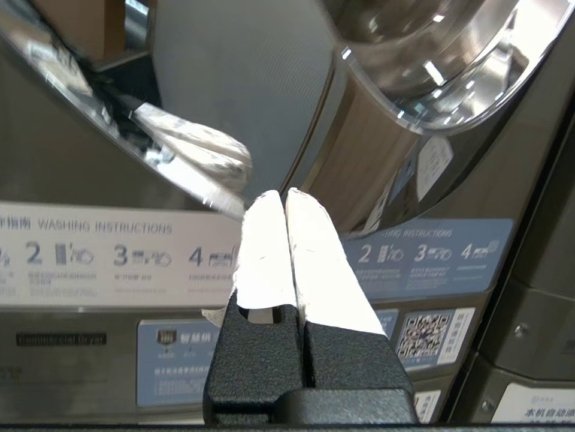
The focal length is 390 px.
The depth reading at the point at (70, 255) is 31.1cm.
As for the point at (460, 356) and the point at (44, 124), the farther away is the point at (460, 356).
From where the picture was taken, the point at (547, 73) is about 40.7cm away.
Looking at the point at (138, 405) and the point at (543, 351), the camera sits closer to the point at (138, 405).
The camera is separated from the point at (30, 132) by 27.1cm.
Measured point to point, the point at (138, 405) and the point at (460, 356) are 40.5cm apart.
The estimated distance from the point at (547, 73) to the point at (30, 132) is 46.6cm.
